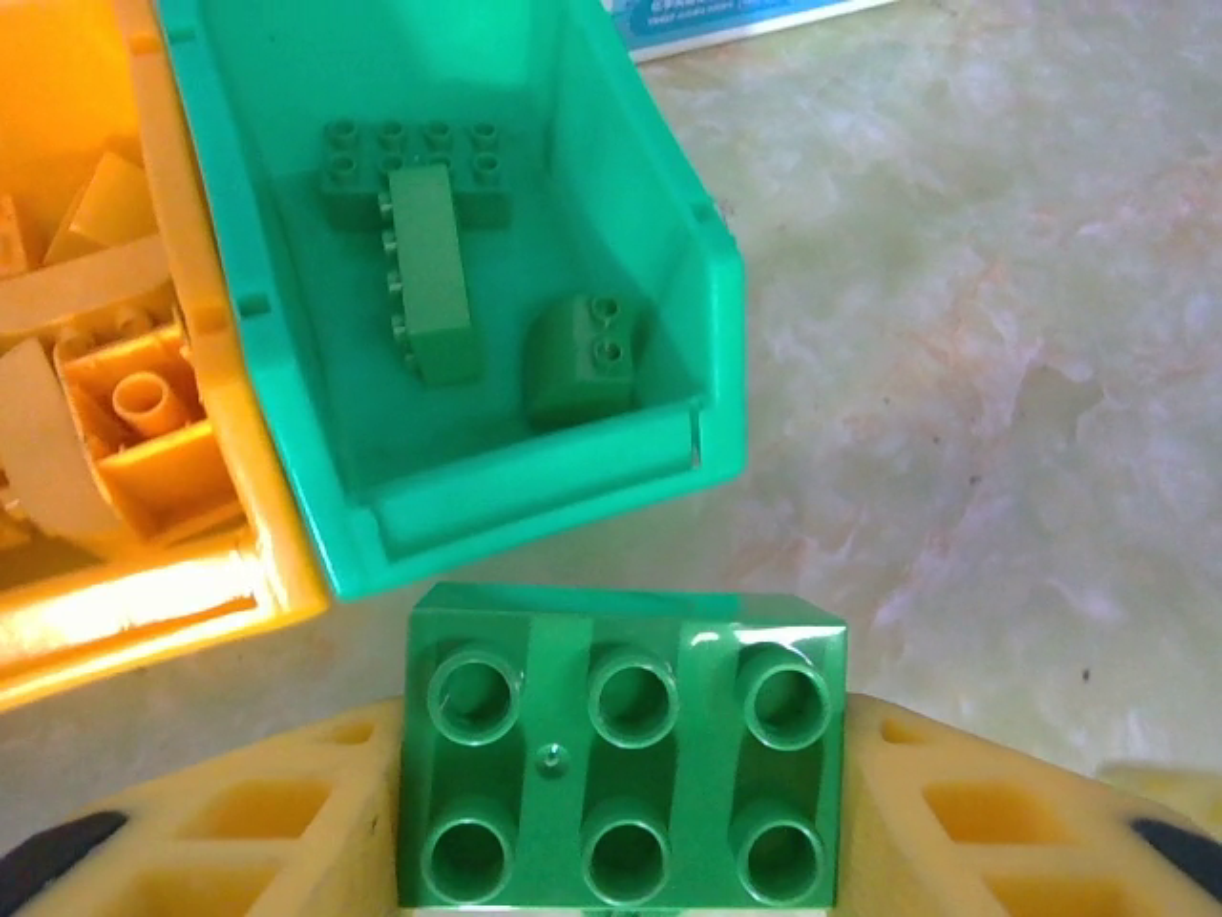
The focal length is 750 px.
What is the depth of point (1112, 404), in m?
0.288
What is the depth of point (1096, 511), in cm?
26.8
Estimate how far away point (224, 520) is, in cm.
19.9
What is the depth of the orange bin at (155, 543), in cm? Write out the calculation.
True span ≈ 15.6 cm
Edge pixels: (163, 46), (163, 658)
Apparent span = 658 − 46 = 612 px
Distance from the camera = focal length × true span / apparent span = 750 × 15.6 / 612 = 19.1 cm
